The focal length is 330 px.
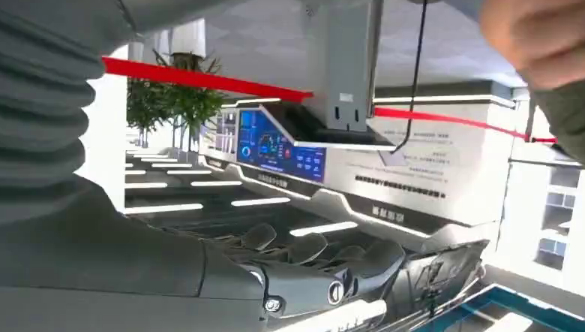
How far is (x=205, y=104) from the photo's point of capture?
2771 mm

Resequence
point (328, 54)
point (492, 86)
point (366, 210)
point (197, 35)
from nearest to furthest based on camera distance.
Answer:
point (328, 54) → point (197, 35) → point (492, 86) → point (366, 210)

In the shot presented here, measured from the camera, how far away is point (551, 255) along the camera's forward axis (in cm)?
448.2

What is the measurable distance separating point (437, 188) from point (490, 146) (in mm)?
936

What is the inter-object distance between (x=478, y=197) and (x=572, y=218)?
125.2cm

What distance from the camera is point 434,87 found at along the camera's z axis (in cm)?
490.6

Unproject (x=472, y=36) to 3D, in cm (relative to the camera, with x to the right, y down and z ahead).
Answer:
(159.1, -114.1, 282.5)

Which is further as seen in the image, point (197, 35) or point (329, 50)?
point (197, 35)

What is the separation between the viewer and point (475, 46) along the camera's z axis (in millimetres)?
3078

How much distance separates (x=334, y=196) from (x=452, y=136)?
2.600 metres

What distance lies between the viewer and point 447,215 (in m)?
4.811

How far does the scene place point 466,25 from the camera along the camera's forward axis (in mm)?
2617

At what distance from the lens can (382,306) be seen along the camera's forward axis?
2.573 metres

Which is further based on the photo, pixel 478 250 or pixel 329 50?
pixel 478 250

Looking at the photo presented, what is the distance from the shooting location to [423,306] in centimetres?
296.1

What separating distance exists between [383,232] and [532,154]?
100.61 inches

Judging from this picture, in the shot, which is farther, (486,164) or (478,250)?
(486,164)

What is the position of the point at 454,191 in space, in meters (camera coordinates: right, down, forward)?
(2.400, 0.384, 4.709)

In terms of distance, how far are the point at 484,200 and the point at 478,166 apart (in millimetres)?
553

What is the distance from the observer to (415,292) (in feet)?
8.964

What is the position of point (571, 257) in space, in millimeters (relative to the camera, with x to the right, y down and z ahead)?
(3848, 1259, 4309)

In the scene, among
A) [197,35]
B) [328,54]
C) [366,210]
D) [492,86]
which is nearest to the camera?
[328,54]

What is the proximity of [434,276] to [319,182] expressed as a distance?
3.987 meters
